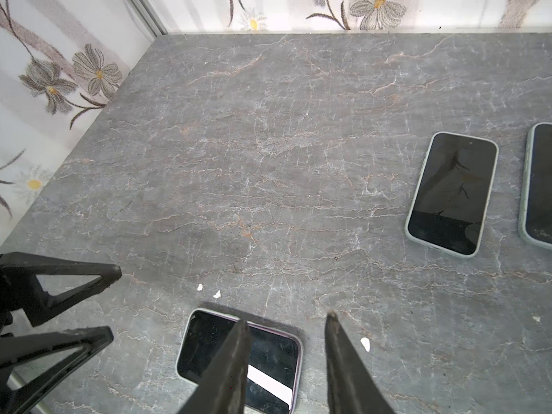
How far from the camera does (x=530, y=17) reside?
13.75 inches

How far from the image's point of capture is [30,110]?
51.2 cm

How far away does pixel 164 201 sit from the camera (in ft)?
1.353

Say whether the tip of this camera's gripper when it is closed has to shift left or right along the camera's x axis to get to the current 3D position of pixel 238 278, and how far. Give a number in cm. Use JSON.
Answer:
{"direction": "left", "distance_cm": 5.2}

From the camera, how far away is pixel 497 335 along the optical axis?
0.225m

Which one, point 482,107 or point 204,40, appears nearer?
point 482,107

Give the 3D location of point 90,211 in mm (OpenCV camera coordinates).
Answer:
(-348, 7, 457)

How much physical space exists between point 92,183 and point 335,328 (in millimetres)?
566

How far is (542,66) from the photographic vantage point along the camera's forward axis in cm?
30.9

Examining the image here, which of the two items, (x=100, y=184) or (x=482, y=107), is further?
(x=100, y=184)

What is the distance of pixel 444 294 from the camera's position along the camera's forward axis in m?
0.250

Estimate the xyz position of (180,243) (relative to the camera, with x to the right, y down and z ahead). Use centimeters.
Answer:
(-14.6, 5.2, 37.1)

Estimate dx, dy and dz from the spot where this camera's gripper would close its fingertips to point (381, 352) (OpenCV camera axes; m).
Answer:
(0.108, 0.097, 0.152)

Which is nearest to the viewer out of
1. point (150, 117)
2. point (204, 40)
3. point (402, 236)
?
point (402, 236)

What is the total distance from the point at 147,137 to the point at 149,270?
0.884 ft

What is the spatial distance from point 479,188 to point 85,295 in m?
0.436

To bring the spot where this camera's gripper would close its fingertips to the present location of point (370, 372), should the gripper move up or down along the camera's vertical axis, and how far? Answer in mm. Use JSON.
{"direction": "down", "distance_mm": 113}

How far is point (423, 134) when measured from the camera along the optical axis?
32.3 centimetres

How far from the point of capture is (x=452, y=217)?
26.6 cm

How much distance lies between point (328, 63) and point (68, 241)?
0.567m

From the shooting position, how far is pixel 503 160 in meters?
0.281

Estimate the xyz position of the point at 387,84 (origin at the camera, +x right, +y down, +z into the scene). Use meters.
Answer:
(0.185, -0.189, 0.371)

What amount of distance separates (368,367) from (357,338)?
0.026 metres

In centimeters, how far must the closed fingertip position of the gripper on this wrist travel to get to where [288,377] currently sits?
20.4

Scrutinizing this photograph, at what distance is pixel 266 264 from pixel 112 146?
43.9 cm

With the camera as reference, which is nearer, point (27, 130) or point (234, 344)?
point (234, 344)

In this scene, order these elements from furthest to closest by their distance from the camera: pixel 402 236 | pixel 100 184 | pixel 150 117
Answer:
pixel 150 117 → pixel 100 184 → pixel 402 236
